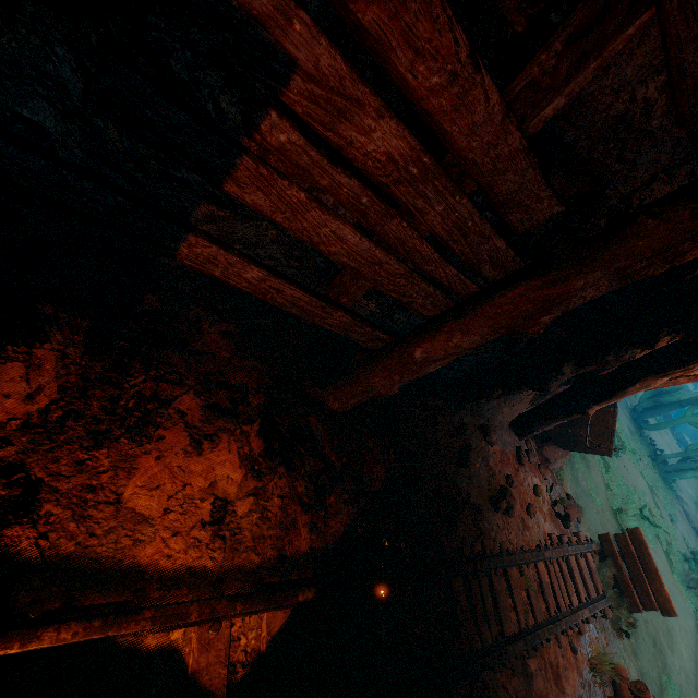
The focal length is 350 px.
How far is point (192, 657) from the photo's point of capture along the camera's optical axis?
180 centimetres

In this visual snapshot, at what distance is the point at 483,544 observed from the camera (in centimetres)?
394

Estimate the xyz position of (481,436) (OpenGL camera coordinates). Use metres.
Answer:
(1.79, -1.18, -4.70)

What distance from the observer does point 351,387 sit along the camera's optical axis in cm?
290

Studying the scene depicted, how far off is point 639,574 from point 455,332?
6.28 metres

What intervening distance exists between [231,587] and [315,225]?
6.90 feet

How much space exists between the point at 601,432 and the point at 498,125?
634 centimetres

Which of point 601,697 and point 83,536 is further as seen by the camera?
point 601,697

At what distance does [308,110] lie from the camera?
1295 millimetres

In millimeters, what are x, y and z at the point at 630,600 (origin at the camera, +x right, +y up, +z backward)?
(4465, -3981, -5527)

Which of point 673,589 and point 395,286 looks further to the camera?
point 673,589

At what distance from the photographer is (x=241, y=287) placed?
6.83 feet

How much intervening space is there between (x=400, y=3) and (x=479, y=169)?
2.23 feet

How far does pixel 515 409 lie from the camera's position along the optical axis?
494cm

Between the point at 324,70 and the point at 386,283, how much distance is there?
1148 millimetres

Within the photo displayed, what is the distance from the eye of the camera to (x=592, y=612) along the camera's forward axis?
4.84 metres

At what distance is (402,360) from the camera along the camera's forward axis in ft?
8.32

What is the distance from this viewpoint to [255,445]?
7.97 ft

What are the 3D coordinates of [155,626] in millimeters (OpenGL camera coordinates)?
(-935, -1341, -1687)

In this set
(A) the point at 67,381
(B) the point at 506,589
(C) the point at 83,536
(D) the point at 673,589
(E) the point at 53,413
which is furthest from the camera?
(D) the point at 673,589

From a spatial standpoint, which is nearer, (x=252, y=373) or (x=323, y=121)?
(x=323, y=121)

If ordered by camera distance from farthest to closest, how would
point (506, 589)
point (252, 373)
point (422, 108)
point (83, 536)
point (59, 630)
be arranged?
point (506, 589) > point (252, 373) > point (83, 536) > point (59, 630) > point (422, 108)

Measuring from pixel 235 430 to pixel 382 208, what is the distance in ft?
5.64
